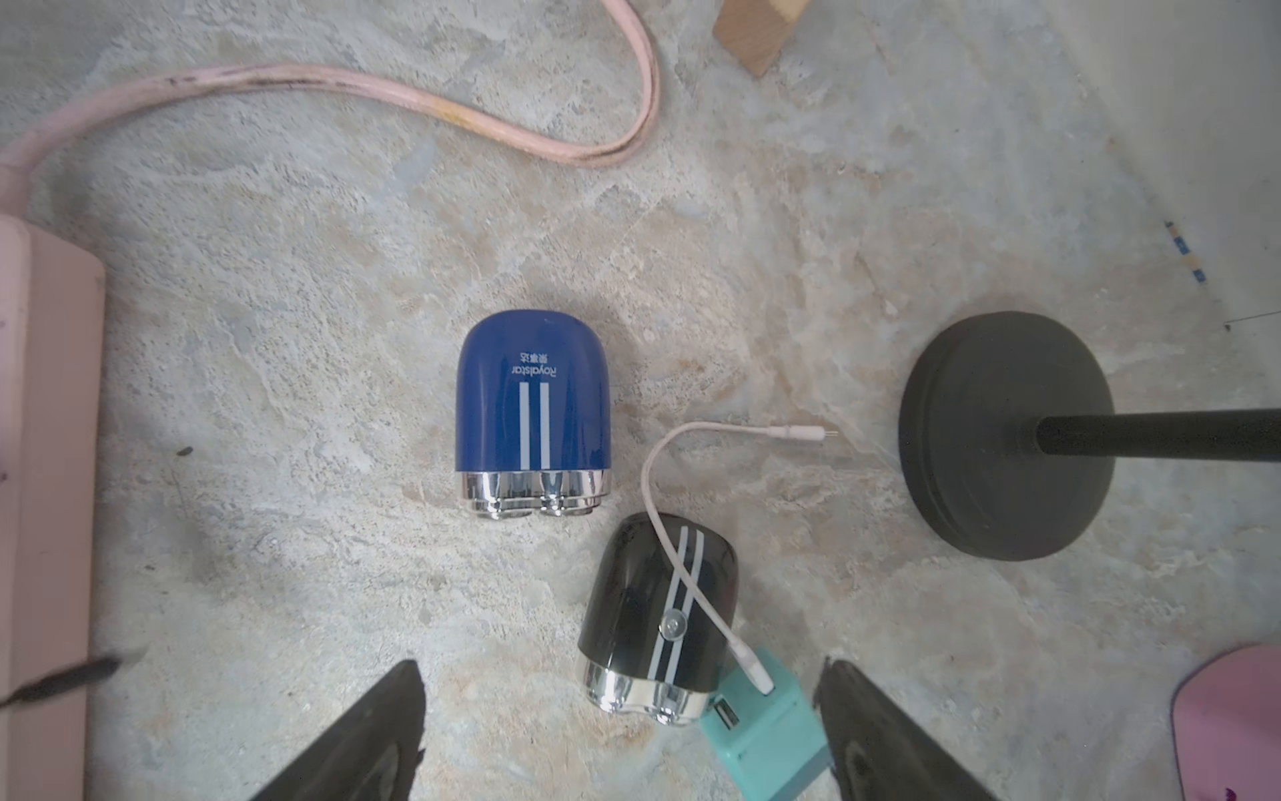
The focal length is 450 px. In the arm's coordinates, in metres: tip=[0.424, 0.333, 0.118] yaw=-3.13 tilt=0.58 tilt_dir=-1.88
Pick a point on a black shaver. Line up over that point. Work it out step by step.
Black shaver: at (659, 610)
Spot straight below the gripper: (578, 574)
Offset right in the picture ≈ 0.026 m
Offset up in the picture ≈ -0.005 m
Picture right, in the arm's axes = (cos(yaw), sin(yaw)) = (cos(-3.13), sin(-3.13)) = (-1.000, -0.012)
Picture up, in the arm's axes = (-sin(yaw), cos(yaw)) = (0.012, -1.000)
Move = offset right × picture right + offset up × picture up = 0.026 × (-1.000, -0.012) + (-0.005) × (0.012, -1.000) = (-0.026, 0.005) m
Goal = tip + move = (0.424, 0.333) + (-0.026, 0.005) = (0.398, 0.338) m
Length of the move = √((-0.026)² + 0.005²) = 0.026 m
Already lined up (within 0.02 m)? 0.026 ≥ 0.02, so no
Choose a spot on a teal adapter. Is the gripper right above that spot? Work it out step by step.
Teal adapter: at (763, 729)
Spot straight below the gripper: (578, 574)
Offset right in the picture ≈ 0.065 m
Offset up in the picture ≈ -0.047 m
Picture right, in the arm's axes = (cos(yaw), sin(yaw)) = (cos(-3.13), sin(-3.13)) = (-1.000, -0.012)
Picture up, in the arm's axes = (-sin(yaw), cos(yaw)) = (0.012, -1.000)
Move = offset right × picture right + offset up × picture up = 0.065 × (-1.000, -0.012) + (-0.047) × (0.012, -1.000) = (-0.066, 0.046) m
Goal = tip + move = (0.424, 0.333) + (-0.066, 0.046) = (0.358, 0.379) m
Length of the move = √((-0.066)² + 0.046²) = 0.080 m
Lined up (within 0.02 m)? 0.080 ≥ 0.02, so no
